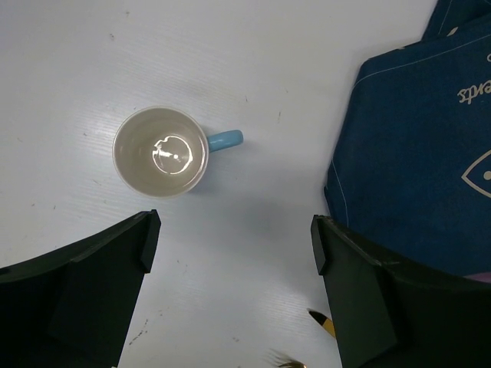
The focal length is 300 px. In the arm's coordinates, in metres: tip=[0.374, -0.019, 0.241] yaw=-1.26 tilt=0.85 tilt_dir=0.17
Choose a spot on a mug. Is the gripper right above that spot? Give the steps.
Mug: pixel (163, 149)
Going straight down, the gripper lands at: (211, 191)
Error right in the image: about -0.058 m
Error up in the image: about 0.050 m
Image right, in the arm's axes = (cos(yaw), sin(yaw)) = (cos(-1.26), sin(-1.26)) = (0.306, -0.952)
Image up, in the arm's axes = (-sin(yaw), cos(yaw)) = (0.952, 0.306)
Move = error right * image right + error up * image up = -0.058 * (0.306, -0.952) + 0.050 * (0.952, 0.306) = (0.030, 0.071) m
Goal = tip + move = (0.374, -0.019) + (0.030, 0.071) = (0.404, 0.052) m
Length of the move = sqrt(0.030^2 + 0.071^2) = 0.077 m
Lined up (within 0.02 m)? 0.077 >= 0.02, so no
